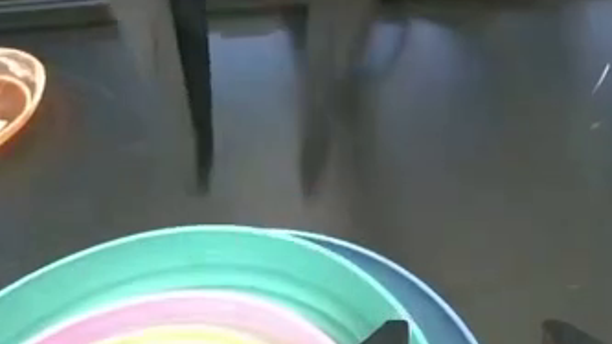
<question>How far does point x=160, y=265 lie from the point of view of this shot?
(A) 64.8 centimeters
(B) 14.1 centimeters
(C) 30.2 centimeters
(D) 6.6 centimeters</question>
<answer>C</answer>
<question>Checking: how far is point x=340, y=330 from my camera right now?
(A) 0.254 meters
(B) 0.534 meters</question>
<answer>A</answer>
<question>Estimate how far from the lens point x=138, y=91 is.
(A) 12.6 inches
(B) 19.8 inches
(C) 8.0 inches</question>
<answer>B</answer>
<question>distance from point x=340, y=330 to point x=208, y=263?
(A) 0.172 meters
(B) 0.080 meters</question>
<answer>B</answer>
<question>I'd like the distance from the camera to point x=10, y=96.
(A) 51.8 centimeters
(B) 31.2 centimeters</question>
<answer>A</answer>
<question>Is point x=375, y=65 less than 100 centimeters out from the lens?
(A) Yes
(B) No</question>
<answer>A</answer>
